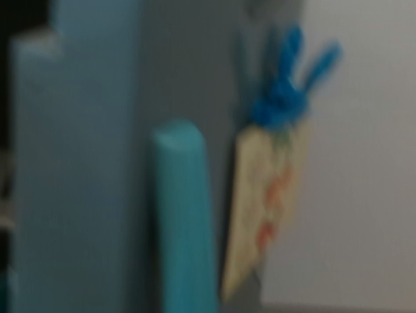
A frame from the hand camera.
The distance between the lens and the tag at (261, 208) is 37 cm.
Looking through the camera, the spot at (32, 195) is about 27 cm away.
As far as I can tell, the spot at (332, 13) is 59 cm from the camera.
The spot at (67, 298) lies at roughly 27 cm from the camera.
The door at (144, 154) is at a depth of 25 cm.
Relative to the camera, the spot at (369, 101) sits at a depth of 61 cm.
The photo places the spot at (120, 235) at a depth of 26 cm.
